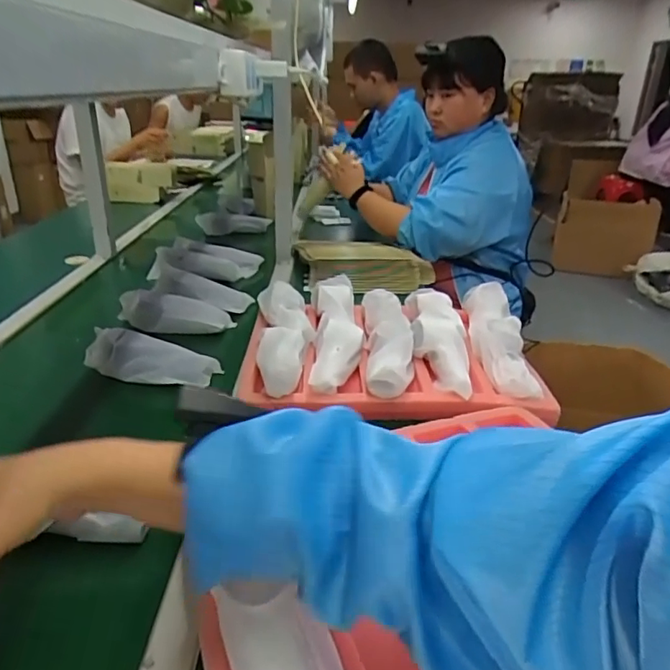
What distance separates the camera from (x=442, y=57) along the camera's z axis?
1.222 meters

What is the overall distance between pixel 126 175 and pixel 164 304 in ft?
3.042

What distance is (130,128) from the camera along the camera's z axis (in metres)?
2.399

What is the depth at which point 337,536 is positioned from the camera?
33.8cm

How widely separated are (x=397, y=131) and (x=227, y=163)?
3.124ft

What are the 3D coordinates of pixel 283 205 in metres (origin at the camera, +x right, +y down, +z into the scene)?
(-0.128, -0.321, 1.375)

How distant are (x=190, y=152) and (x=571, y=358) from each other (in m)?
1.809

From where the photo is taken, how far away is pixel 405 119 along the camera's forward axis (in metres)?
1.798

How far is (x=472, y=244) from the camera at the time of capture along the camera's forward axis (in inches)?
52.32

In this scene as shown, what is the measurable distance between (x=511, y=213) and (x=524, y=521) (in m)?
1.182

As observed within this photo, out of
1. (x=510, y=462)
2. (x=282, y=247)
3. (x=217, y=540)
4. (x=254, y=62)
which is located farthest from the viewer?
(x=282, y=247)

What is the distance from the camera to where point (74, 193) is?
6.698ft

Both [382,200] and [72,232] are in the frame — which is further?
[72,232]

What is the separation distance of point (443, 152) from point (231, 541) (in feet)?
4.017

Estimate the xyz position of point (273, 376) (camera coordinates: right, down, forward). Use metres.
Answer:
(-0.078, 0.053, 0.703)

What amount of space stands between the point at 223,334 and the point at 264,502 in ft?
2.167

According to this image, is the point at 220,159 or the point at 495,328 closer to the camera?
the point at 495,328

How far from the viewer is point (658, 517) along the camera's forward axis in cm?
21.1

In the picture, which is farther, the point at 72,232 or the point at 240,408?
the point at 72,232

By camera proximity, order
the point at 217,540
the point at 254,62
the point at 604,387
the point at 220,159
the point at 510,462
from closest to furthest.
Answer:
the point at 510,462
the point at 217,540
the point at 254,62
the point at 604,387
the point at 220,159

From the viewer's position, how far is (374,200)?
1.347 meters

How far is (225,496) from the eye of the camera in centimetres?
32.8

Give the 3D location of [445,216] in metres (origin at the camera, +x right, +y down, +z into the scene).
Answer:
(0.259, -0.279, 1.295)
